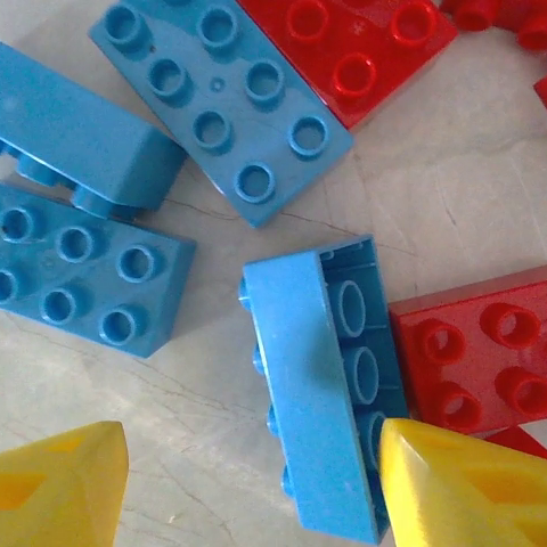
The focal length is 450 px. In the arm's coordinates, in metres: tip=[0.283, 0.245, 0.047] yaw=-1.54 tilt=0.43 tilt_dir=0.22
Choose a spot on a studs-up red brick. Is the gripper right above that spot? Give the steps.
Studs-up red brick: pixel (512, 350)
Spot straight below the gripper: (261, 391)
Offset right in the image ≈ 0.061 m
Offset up in the image ≈ 0.017 m
Image right, in the arm's axes = (cos(yaw), sin(yaw)) = (cos(-1.54), sin(-1.54)) = (0.031, -1.000)
Image up, in the arm's axes = (-sin(yaw), cos(yaw)) = (1.000, 0.031)
Move = offset right · image right + offset up · image up = 0.061 · (0.031, -1.000) + 0.017 · (1.000, 0.031) = (0.019, -0.060) m
New position = tip + move = (0.283, 0.245) + (0.019, -0.060) = (0.302, 0.185) m
Length of the move = √(0.019² + (-0.060)²) = 0.063 m
Lined up (within 0.02 m)? 0.063 ≥ 0.02, so no
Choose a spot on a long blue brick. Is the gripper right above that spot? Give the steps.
Long blue brick: pixel (23, 253)
Spot straight below the gripper: (261, 391)
Offset right in the image ≈ -0.059 m
Offset up in the image ≈ 0.041 m
Image right, in the arm's axes = (cos(yaw), sin(yaw)) = (cos(-1.54), sin(-1.54)) = (0.031, -1.000)
Image up, in the arm's axes = (-sin(yaw), cos(yaw)) = (1.000, 0.031)
Move = offset right · image right + offset up · image up = -0.059 · (0.031, -1.000) + 0.041 · (1.000, 0.031) = (0.039, 0.060) m
New position = tip + move = (0.283, 0.245) + (0.039, 0.060) = (0.322, 0.305) m
Length of the move = √(0.039² + 0.060²) = 0.072 m
Lined up (within 0.02 m)? 0.072 ≥ 0.02, so no
